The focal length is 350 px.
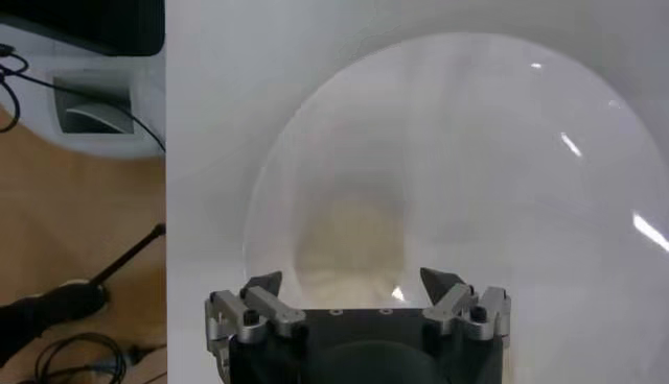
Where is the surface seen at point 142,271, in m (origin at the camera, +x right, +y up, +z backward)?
(-0.572, -0.216, -1.005)

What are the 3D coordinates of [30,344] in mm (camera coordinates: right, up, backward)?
(-923, -442, -1029)

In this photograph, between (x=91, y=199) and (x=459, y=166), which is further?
(x=91, y=199)

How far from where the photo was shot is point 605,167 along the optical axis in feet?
0.83

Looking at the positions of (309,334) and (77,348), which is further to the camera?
(77,348)

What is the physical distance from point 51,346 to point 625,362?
1.36m

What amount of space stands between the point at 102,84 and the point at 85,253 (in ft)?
1.76

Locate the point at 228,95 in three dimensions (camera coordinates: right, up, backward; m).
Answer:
(-0.083, 0.078, -0.260)

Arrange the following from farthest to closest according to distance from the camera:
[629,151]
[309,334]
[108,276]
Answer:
[108,276]
[629,151]
[309,334]

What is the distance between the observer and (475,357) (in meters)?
0.13

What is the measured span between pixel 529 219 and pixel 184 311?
0.913 ft

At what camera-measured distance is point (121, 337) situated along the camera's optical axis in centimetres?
101.9

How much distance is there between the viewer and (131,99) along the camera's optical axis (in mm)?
753

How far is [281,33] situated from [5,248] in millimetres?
1227

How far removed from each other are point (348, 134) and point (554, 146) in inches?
6.08

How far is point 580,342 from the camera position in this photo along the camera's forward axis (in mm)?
266

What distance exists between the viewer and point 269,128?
262mm

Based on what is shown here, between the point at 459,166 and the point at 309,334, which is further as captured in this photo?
the point at 459,166

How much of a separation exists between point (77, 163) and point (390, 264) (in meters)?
1.08

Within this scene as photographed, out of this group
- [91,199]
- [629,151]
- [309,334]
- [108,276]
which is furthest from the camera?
[91,199]

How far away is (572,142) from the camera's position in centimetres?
25.3

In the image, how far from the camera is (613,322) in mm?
265

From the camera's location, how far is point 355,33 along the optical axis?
0.844 feet
